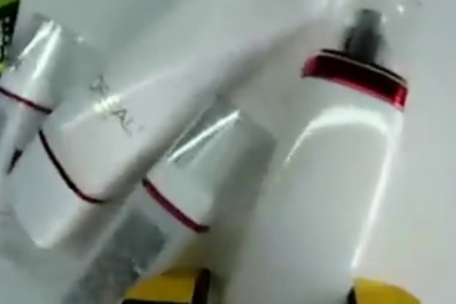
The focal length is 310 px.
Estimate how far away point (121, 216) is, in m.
0.10
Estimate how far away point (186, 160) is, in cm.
10.9
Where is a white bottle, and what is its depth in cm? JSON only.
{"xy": [323, 192], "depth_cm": 9.2}
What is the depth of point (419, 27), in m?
0.14
